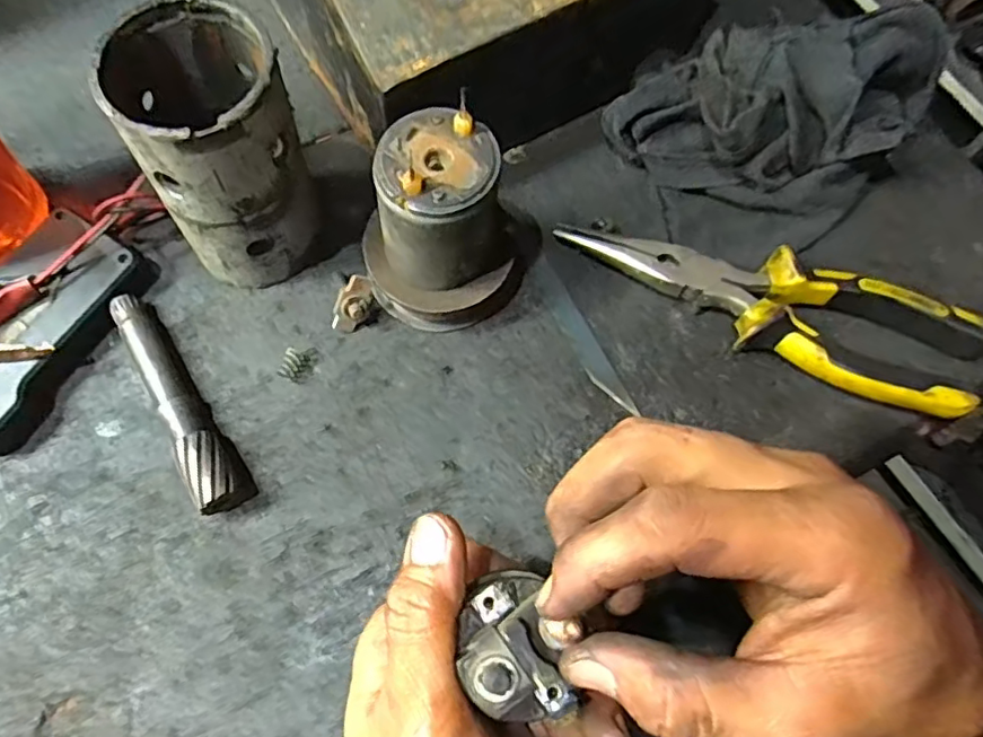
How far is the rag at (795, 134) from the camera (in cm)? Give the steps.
Edge pixels: (660, 213), (943, 24)
Real span ≈ 17.2 cm
Apparent span = √((943 - 660)² + (213 - 24)²) = 340 px
Focal length ≈ 650 px
Depth = focal length · real span / apparent span = 650 · 17.2 / 340 = 32.9 cm
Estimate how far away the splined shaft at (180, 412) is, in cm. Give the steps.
Edge pixels: (124, 293), (232, 509)
Real span ≈ 11.4 cm
Apparent span = √((232 - 124)² + (509 - 293)²) = 241 px
Depth = focal length · real span / apparent span = 650 · 11.4 / 241 = 30.7 cm
